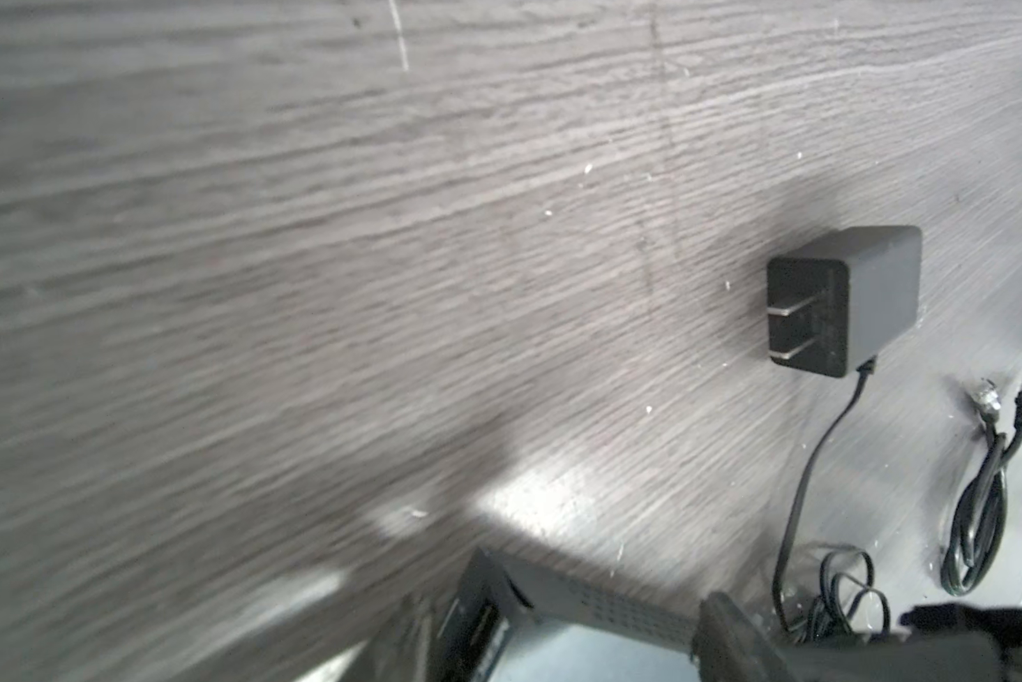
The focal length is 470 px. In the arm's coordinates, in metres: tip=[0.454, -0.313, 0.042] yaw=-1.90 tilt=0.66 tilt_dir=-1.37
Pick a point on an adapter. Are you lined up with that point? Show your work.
Adapter: at (846, 282)
Where the gripper would land if lowered straight down: (504, 570)
Offset right in the picture ≈ 0.101 m
Offset up in the picture ≈ 0.064 m
Picture right, in the arm's axes = (cos(yaw), sin(yaw)) = (cos(-1.90), sin(-1.90)) = (-0.323, -0.946)
Picture up, in the arm's axes = (-sin(yaw), cos(yaw)) = (0.946, -0.323)
Move = offset right · picture right + offset up · picture up = 0.101 · (-0.323, -0.946) + 0.064 · (0.946, -0.323) = (0.028, -0.116) m
Target = tip + move = (0.454, -0.313) + (0.028, -0.116) = (0.482, -0.429) m
Length of the move = √(0.028² + (-0.116)²) = 0.119 m
Lined up (within 0.02 m)? 0.119 ≥ 0.02, so no
